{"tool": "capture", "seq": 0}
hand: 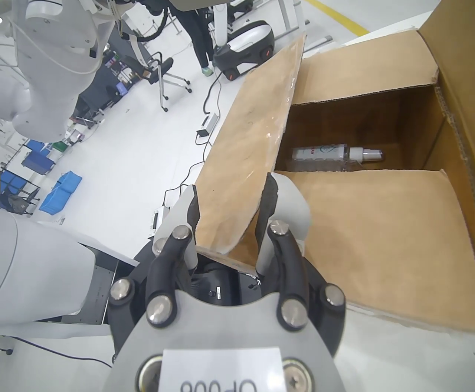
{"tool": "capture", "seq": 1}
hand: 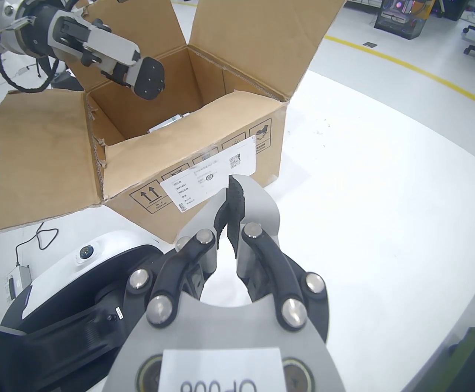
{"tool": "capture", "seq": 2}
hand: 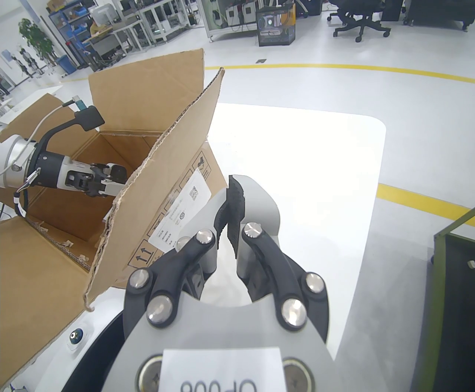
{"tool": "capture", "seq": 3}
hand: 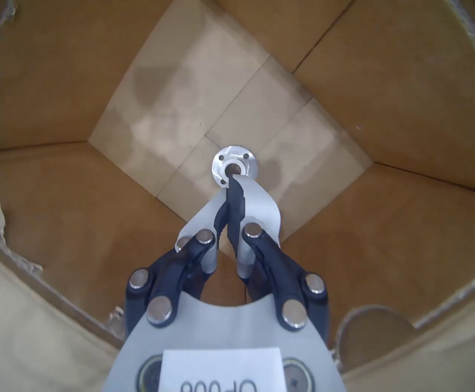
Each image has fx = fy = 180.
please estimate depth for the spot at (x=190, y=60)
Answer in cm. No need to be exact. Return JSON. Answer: {"result_cm": 19}
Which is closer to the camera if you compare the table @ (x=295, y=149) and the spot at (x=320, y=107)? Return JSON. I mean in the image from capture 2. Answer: {"result": "table @ (x=295, y=149)"}
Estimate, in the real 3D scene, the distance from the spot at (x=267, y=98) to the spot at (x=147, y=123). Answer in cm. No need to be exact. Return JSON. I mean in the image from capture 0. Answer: {"result_cm": 278}
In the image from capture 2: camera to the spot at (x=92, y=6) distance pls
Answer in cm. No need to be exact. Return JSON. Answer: {"result_cm": 311}
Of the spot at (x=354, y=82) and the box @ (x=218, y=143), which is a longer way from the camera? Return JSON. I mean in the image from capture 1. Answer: {"result": "spot at (x=354, y=82)"}
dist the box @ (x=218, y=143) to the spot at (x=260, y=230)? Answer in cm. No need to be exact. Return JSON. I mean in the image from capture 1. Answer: {"result_cm": 14}
